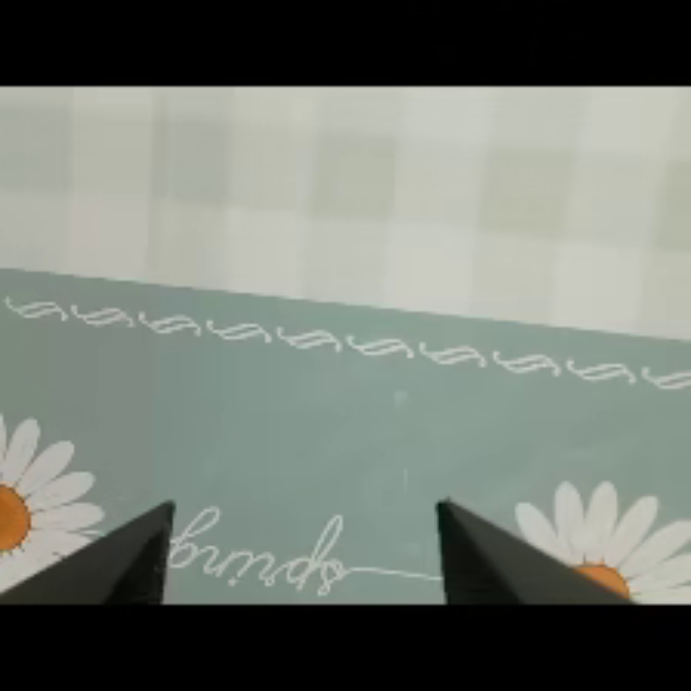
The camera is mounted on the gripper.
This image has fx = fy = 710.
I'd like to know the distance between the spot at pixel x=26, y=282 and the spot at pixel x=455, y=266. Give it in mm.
about 216 millimetres

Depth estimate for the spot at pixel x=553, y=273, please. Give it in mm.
about 335 millimetres

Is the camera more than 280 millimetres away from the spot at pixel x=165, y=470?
yes

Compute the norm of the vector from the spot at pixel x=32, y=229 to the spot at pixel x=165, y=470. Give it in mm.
about 140 millimetres

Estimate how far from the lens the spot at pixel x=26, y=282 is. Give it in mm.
about 362 millimetres

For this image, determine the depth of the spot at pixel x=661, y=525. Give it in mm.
about 349 millimetres

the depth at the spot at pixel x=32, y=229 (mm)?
about 357 millimetres

